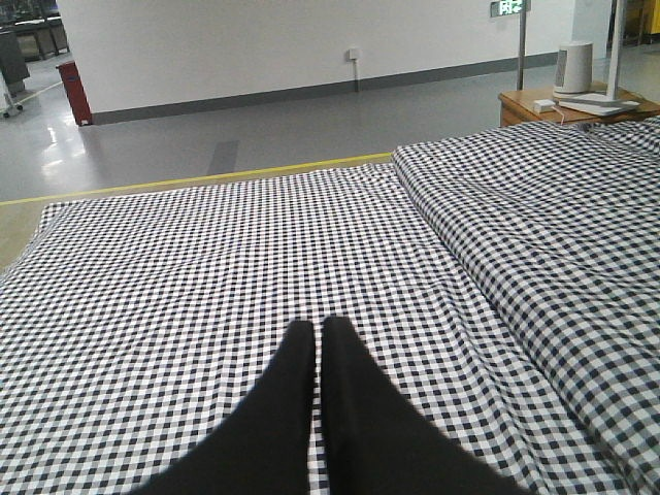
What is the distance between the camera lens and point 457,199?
1.086 meters

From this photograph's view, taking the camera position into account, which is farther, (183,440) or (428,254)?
(428,254)

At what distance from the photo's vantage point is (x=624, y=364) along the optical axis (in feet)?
1.962

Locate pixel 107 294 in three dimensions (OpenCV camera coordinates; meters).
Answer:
(-0.422, 0.135, 1.036)

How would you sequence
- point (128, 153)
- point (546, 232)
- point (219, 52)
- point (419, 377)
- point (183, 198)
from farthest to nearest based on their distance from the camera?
point (219, 52)
point (128, 153)
point (183, 198)
point (546, 232)
point (419, 377)

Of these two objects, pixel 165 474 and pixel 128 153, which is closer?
pixel 165 474

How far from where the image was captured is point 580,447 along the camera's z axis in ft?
1.956

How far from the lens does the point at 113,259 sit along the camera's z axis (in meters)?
1.170

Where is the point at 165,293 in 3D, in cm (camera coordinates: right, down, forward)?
(-29.8, 13.0, 100.6)

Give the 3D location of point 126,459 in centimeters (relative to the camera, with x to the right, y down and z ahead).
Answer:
(-24.4, 29.6, 65.9)

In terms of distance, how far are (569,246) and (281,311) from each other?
49.5 centimetres

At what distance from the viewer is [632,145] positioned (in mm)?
1302

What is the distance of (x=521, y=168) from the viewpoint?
3.861ft

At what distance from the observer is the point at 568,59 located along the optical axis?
184.6cm

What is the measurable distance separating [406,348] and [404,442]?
736mm

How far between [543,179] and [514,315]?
17.83 inches

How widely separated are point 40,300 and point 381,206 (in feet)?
2.521

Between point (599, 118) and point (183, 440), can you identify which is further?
point (599, 118)

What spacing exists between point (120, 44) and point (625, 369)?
183.29 inches

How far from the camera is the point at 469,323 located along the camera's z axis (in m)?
0.814

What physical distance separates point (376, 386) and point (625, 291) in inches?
29.61

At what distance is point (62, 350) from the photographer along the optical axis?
34.86 inches

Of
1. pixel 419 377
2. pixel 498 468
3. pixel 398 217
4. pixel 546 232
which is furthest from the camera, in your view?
pixel 398 217
